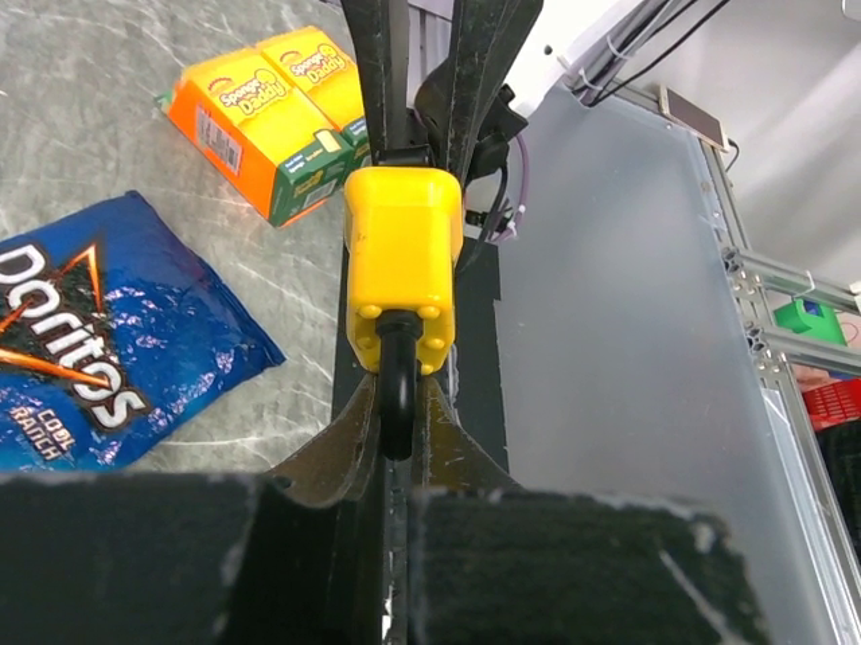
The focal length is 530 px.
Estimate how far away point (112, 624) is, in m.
0.030
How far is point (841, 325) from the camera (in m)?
0.787
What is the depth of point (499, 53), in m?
0.130
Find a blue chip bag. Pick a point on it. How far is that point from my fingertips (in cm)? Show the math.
Where the fingertips would meet: at (407, 388), depth ~ 14.9 cm
Blue chip bag: at (124, 332), depth ~ 34.0 cm
Ahead = object depth - fingertip depth = 34.0 - 14.9 = 19.1 cm
Right of the fingertips ~ -19.2 cm
Down from the fingertips ~ -1.3 cm
Total distance = sqrt(ahead**2 + right**2 + down**2) = sqrt(19.1**2 + (-19.2)**2 + (-1.3)**2) = 27.1 cm
